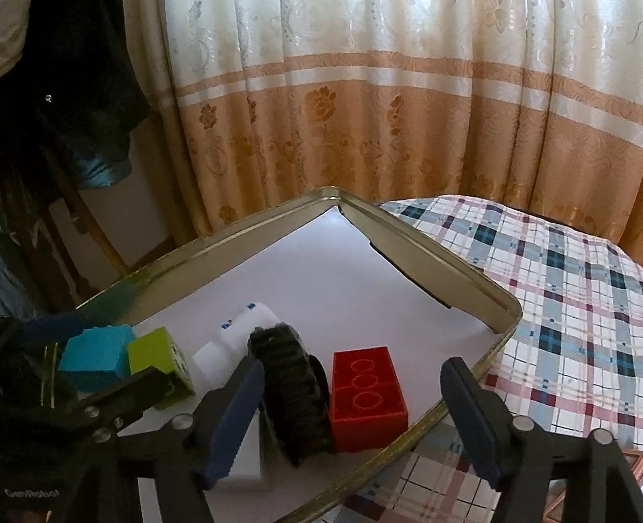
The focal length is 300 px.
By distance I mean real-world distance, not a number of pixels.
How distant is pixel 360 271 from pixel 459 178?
371mm

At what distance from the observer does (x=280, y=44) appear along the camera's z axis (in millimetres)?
549

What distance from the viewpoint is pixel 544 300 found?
206 mm

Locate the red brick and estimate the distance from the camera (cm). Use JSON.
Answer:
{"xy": [367, 400], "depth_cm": 12.2}

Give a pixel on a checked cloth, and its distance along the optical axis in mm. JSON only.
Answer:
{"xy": [593, 312], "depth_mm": 183}

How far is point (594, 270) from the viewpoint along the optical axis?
214 millimetres

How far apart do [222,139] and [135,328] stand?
74.2 centimetres

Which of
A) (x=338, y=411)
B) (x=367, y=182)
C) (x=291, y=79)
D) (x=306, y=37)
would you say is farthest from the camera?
(x=367, y=182)

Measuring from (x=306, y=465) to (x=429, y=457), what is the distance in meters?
0.07

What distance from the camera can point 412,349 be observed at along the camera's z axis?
183 millimetres

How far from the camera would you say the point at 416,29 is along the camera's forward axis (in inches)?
16.47

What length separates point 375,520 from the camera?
0.11m

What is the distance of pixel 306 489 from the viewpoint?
12.0cm

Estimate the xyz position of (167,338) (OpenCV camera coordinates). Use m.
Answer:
(-0.097, 0.046, 0.167)

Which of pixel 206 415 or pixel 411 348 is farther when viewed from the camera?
pixel 411 348

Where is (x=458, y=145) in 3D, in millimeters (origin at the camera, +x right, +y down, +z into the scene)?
(232, -206, 455)

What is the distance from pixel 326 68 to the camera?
0.54 metres

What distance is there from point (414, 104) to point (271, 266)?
0.44 metres

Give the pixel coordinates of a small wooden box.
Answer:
(632, 464)

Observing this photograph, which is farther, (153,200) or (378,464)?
(153,200)

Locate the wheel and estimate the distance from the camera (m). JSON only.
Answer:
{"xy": [294, 395], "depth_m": 0.124}
